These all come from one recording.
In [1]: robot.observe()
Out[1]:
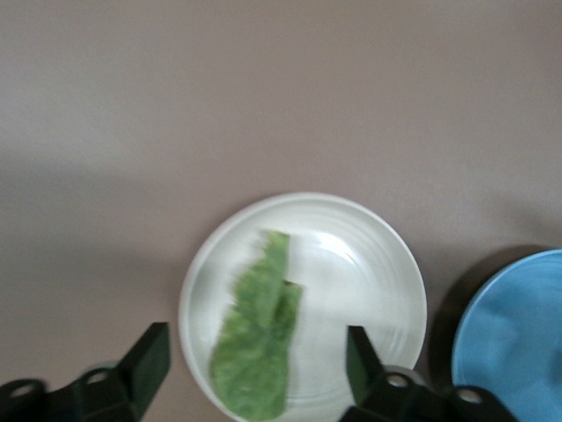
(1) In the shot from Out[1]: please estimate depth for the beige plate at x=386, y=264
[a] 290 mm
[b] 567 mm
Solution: [a] 290 mm
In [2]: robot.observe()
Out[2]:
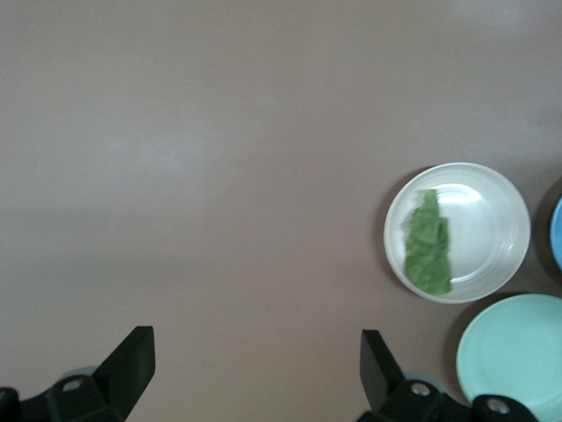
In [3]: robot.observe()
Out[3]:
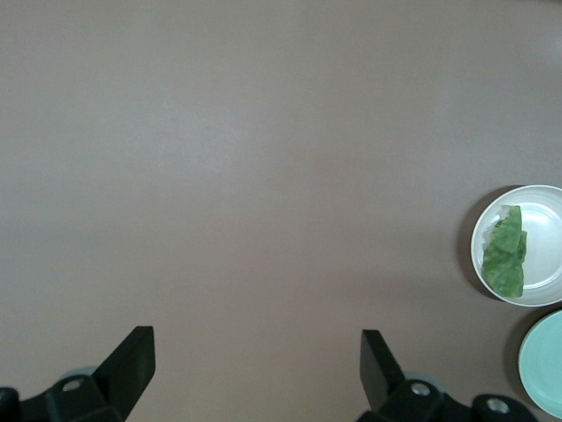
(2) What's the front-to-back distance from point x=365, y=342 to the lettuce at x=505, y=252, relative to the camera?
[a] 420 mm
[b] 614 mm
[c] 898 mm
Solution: [a] 420 mm
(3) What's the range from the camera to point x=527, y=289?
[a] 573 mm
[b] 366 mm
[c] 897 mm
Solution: [a] 573 mm
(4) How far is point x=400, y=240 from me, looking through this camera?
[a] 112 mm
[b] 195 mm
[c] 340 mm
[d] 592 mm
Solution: [d] 592 mm
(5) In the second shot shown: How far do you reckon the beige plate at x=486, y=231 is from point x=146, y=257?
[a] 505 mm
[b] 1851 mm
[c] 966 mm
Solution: [a] 505 mm
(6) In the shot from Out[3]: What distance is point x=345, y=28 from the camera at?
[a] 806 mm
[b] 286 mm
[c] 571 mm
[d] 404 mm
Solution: [c] 571 mm
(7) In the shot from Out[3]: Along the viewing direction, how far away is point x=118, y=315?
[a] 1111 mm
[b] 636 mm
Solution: [b] 636 mm
